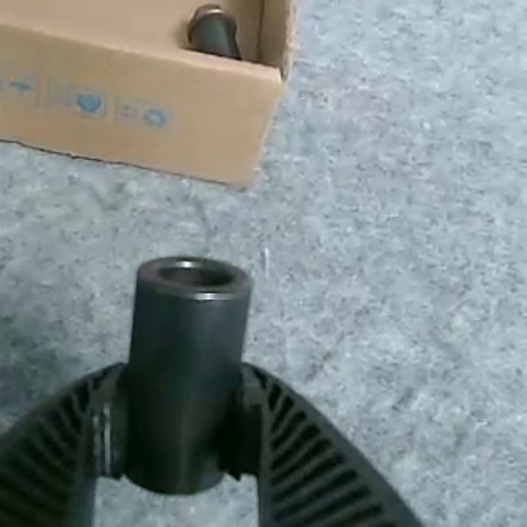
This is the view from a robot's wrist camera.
Please, the length of the upright black sleeve seen at (190, 345)?
1: 2.9 inches
2: 1.6 inches
-> 2: 1.6 inches
Is the upright black sleeve seen at (190, 345) more than 2 inches wide, edge to edge?
1: Yes
2: No
-> 2: No
Estimate the camera's range to the upright black sleeve seen at (190, 345).
1: 4.6 inches
2: 2.2 inches
-> 1: 4.6 inches
Estimate how far from the lens the box seen at (11, 79) is.
1: 9.0 inches
2: 50.4 inches
3: 15.9 inches
4: 28.3 inches
-> 1: 9.0 inches
